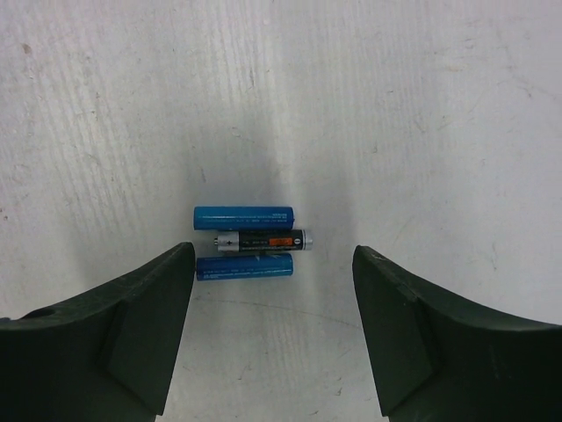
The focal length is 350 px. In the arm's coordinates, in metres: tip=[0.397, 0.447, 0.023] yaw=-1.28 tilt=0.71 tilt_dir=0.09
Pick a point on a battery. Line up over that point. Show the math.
Battery: at (258, 265)
Where the gripper would land: (271, 251)
Gap right in the picture ≈ -0.005 m
Gap up in the picture ≈ -0.007 m
Picture right, in the arm's axes = (cos(yaw), sin(yaw)) = (cos(-1.28), sin(-1.28)) = (0.287, -0.958)
Picture up, in the arm's axes = (-sin(yaw), cos(yaw)) = (0.958, 0.287)
Move = gap right · picture right + gap up · picture up = -0.005 · (0.287, -0.958) + (-0.007) · (0.958, 0.287) = (-0.008, 0.003) m
Target = tip + move = (0.397, 0.447) + (-0.008, 0.003) = (0.389, 0.450) m
Length of the move = √((-0.008)² + 0.003²) = 0.009 m
Lined up before moving (within 0.02 m)? 0.009 < 0.02, so yes
